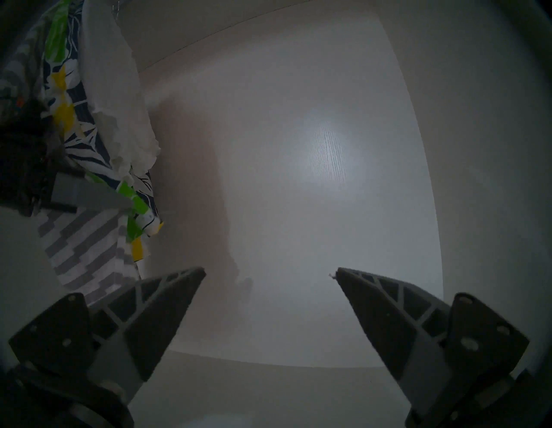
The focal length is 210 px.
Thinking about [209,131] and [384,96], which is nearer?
[384,96]

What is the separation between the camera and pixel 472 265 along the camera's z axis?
0.877 ft

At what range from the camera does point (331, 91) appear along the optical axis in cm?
46.0

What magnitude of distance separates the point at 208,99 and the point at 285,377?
71.9 centimetres

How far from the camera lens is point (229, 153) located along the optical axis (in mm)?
528

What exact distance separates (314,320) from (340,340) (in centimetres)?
7.2

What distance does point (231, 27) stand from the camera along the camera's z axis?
0.548 metres

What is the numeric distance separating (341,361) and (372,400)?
4.83 inches

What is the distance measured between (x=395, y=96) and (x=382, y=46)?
14.2 centimetres

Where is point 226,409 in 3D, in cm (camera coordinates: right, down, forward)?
(-8.5, 36.7, 32.7)

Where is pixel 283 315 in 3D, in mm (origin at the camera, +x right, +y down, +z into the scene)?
(24, 239, 470)

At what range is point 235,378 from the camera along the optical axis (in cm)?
42.4

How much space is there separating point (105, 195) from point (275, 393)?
45.0 centimetres

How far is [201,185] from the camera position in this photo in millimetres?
549

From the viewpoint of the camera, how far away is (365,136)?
0.435 m

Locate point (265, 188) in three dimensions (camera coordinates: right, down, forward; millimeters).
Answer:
(-18, -54, 496)

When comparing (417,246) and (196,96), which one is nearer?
(417,246)

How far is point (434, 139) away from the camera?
34.9cm

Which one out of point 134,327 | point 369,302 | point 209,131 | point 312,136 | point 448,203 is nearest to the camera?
point 134,327

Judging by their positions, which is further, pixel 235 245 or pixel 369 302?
pixel 235 245

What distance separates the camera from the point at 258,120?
510mm

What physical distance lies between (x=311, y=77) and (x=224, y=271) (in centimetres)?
51.7

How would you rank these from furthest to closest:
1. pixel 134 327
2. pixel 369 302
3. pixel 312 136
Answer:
pixel 312 136
pixel 369 302
pixel 134 327
